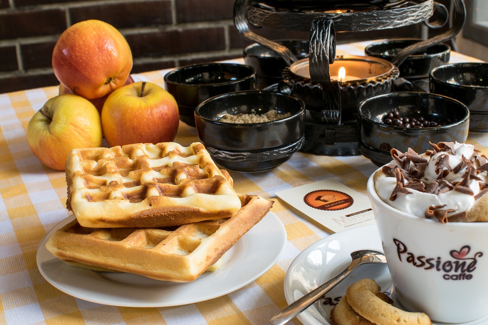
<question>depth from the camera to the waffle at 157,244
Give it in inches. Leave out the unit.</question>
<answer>22.4</answer>
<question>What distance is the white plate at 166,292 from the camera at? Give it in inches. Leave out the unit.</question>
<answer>21.5</answer>
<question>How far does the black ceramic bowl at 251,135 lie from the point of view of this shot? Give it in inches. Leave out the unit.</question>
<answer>28.8</answer>
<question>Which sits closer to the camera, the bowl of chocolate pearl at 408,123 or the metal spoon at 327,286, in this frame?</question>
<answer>metal spoon</answer>
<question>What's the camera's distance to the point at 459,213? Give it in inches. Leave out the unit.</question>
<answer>18.5</answer>
